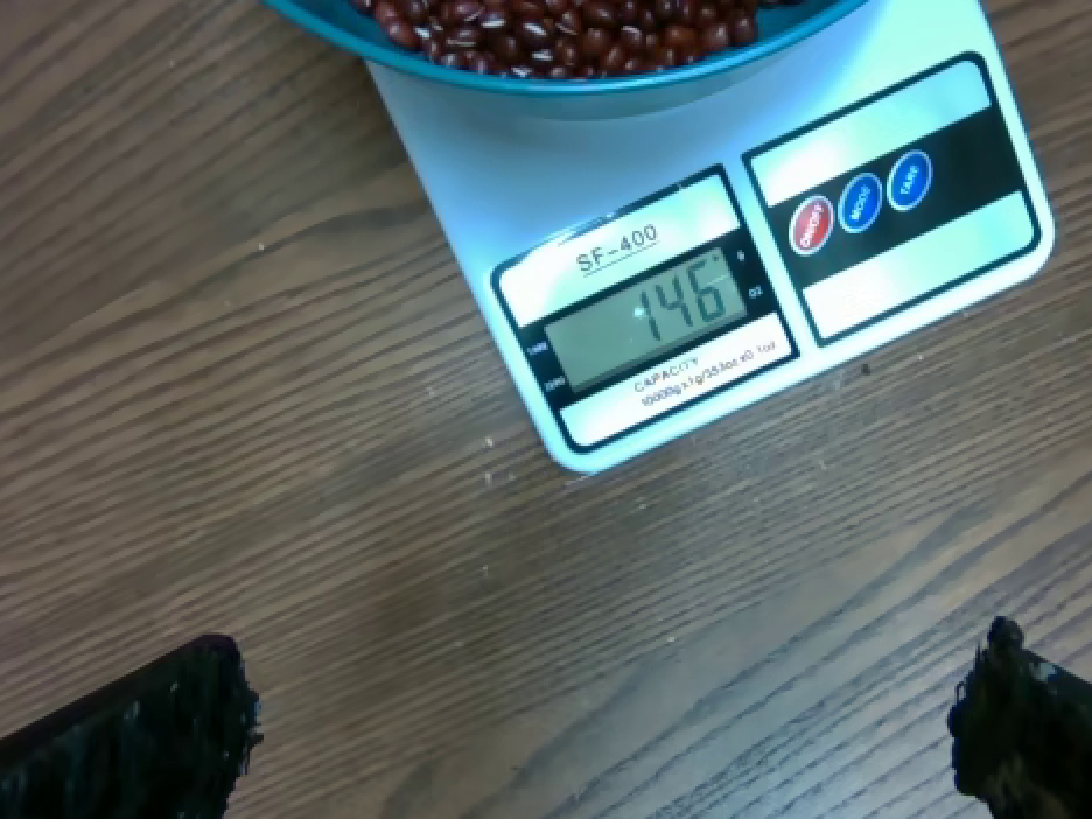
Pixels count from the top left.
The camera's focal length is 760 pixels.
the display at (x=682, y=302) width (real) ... 2.0 cm.
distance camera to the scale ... 20.3 cm.
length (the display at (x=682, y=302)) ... 5.2 cm.
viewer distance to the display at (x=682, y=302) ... 20.5 cm.
